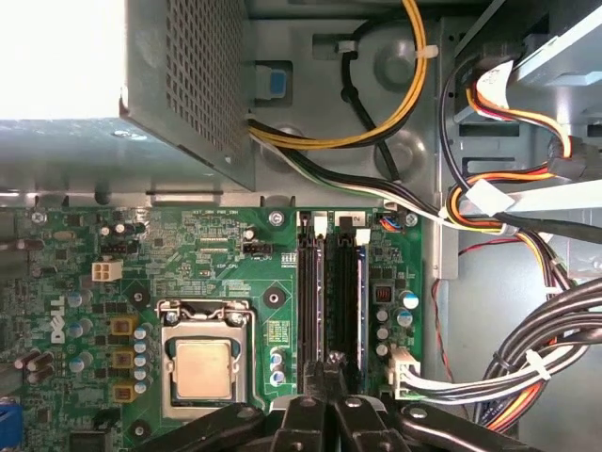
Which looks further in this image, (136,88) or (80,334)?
(80,334)

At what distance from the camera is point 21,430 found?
0.21 meters

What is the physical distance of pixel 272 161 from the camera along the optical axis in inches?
8.31

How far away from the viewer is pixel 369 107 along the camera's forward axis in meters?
0.21

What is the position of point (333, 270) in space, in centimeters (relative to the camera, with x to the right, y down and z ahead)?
(1.8, 2.1, 19.6)

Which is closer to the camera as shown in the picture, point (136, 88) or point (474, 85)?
point (136, 88)

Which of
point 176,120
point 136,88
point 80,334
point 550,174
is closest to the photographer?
point 136,88

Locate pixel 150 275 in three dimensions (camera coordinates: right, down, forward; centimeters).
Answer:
(-8.2, 2.4, 20.5)

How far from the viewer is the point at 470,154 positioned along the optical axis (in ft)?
0.67

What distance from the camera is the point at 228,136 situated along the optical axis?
14.4 cm

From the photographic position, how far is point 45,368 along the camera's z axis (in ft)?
0.66

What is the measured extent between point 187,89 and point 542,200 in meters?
0.11

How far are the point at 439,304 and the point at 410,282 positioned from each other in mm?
26

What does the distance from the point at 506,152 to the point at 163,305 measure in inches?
8.12

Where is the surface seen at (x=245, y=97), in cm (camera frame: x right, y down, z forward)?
(-2.6, -6.5, 18.2)

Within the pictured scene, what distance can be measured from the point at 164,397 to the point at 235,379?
4.0 cm

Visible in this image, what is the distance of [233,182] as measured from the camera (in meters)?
0.16

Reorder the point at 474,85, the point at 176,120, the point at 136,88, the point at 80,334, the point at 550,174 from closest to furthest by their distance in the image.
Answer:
the point at 136,88 < the point at 176,120 < the point at 550,174 < the point at 474,85 < the point at 80,334

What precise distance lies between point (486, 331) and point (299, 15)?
21.1 centimetres

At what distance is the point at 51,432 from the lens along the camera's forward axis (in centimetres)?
20.7

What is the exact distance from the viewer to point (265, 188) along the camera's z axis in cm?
21.2

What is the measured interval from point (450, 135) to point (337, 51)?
0.08 metres

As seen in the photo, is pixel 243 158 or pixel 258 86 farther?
pixel 258 86
